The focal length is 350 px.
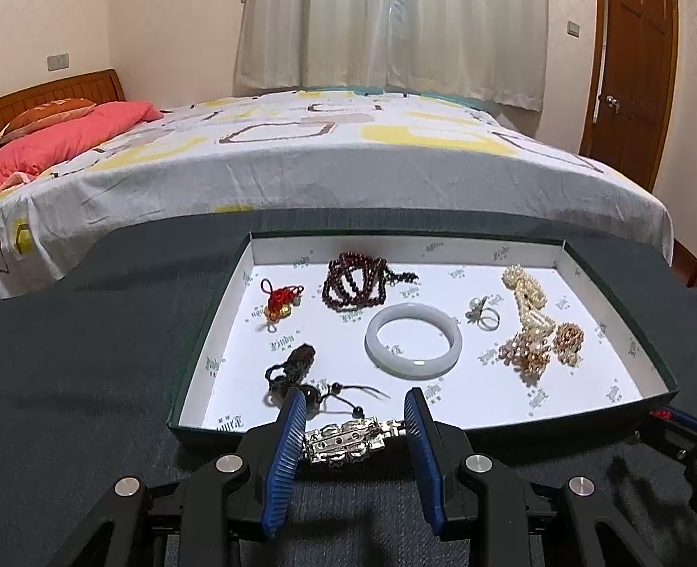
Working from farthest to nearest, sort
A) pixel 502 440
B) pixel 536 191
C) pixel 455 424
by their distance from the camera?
1. pixel 536 191
2. pixel 455 424
3. pixel 502 440

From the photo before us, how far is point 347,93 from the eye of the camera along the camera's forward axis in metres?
1.54

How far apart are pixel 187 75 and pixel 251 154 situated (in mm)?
1679

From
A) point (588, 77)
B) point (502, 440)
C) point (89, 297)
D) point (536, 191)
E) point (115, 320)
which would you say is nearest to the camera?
point (502, 440)

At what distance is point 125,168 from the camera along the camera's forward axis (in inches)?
19.71

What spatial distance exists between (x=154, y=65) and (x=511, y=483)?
230.8 centimetres

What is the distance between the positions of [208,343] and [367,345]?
10.9 cm

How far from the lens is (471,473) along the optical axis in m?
0.07

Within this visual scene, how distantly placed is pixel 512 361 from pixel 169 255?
0.37 m

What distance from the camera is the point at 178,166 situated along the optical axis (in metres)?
0.49

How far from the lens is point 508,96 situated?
5.076ft

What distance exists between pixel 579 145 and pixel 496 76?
2.449ft

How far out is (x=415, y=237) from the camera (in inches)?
12.64

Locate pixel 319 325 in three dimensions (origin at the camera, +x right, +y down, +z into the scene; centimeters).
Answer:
(-2.2, 3.2, 26.0)

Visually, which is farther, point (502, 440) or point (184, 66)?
point (184, 66)

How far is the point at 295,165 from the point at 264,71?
1.46 m

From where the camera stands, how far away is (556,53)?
1.40 m

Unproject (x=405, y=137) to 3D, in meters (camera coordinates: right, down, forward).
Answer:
(0.092, -0.243, 0.533)

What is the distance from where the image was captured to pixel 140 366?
0.725ft

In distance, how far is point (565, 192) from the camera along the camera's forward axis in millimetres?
472

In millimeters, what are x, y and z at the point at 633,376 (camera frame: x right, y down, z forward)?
(231, 70, 203)

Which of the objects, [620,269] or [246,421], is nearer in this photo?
[246,421]

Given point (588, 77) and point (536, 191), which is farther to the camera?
point (588, 77)
